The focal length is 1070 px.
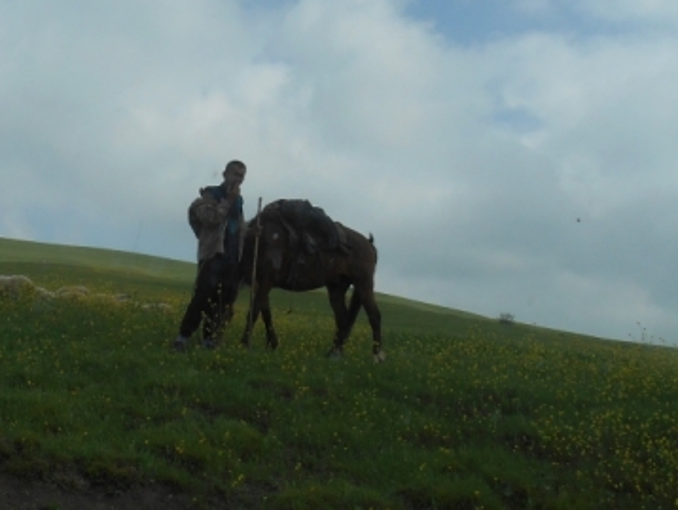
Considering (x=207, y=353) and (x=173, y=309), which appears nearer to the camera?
(x=207, y=353)

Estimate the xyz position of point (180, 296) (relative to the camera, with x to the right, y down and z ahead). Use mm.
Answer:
(-2433, 644, 16278)

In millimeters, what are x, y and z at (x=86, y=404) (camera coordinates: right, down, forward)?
(-1934, 1151, 7995)

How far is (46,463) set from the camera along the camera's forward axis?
6641 mm

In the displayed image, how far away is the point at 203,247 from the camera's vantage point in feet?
40.7

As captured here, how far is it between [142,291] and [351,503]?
31.4 ft

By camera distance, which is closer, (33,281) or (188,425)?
(188,425)

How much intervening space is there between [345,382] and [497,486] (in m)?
3.56

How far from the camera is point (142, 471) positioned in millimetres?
7040

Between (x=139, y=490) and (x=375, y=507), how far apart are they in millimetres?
1526

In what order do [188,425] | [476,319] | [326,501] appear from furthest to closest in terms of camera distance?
[476,319], [188,425], [326,501]

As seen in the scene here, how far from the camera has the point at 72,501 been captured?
6359 mm

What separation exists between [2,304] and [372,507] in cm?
709

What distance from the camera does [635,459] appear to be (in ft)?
22.4

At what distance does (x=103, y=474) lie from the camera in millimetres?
6831

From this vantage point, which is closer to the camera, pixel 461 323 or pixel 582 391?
pixel 582 391

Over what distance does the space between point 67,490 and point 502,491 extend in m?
2.85

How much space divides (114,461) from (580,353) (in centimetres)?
651

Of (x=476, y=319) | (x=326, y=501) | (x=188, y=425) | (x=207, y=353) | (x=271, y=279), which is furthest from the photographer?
(x=476, y=319)

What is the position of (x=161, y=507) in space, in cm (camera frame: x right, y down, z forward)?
(-113, 161, 670)

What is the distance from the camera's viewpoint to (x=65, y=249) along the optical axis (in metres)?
16.6

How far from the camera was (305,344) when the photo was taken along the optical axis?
573 inches

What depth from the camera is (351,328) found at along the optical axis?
1533 cm
